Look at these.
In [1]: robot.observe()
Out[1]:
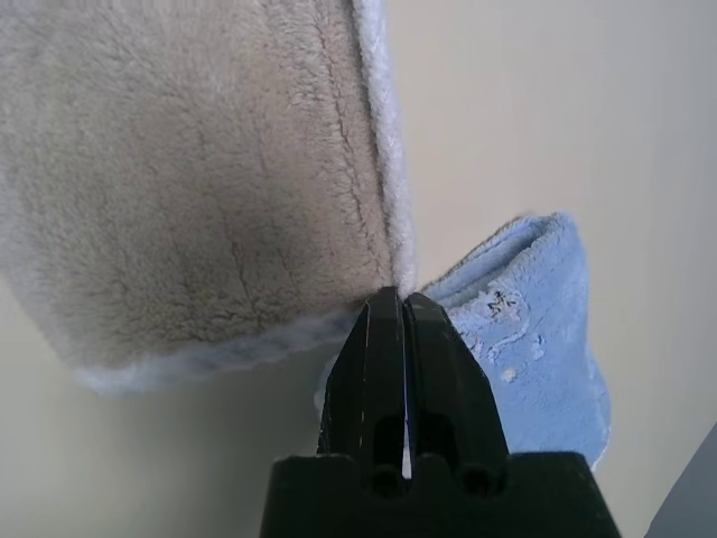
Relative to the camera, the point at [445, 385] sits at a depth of 88 millimetres.
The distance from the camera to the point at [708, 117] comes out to 398 millimetres.
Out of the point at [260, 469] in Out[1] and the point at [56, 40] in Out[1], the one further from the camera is the point at [260, 469] in Out[1].
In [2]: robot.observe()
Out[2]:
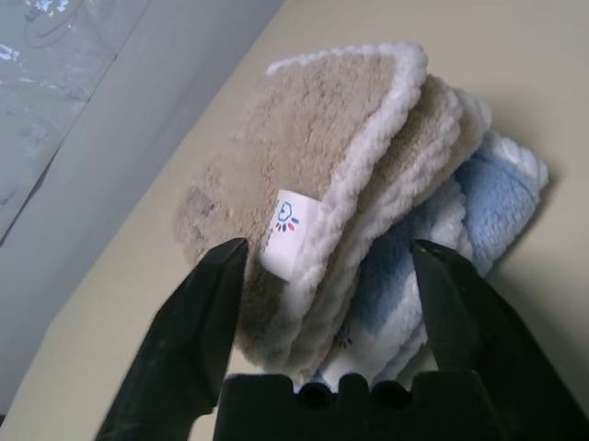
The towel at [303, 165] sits 119 millimetres from the camera.
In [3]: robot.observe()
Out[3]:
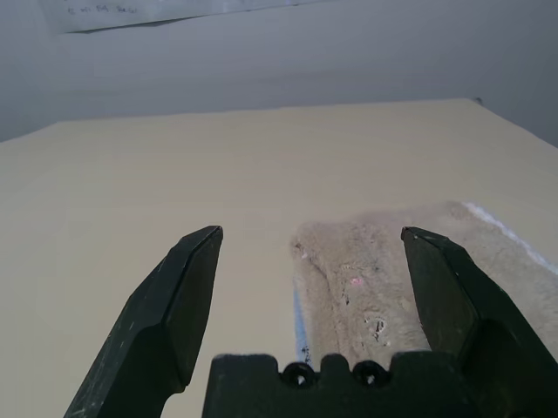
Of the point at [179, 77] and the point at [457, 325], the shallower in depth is the point at [457, 325].
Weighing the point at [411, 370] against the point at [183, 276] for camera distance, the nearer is the point at [411, 370].
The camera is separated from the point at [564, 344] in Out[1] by 182 millimetres.
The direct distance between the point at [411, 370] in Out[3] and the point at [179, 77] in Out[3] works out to 1100 millimetres.
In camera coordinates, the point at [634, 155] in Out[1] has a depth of 318 millimetres.
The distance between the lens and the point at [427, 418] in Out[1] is 82 millimetres.
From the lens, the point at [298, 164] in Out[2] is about 122 millimetres away.
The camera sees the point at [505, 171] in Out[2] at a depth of 128 millimetres.
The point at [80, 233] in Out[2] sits 1071 millimetres from the camera.
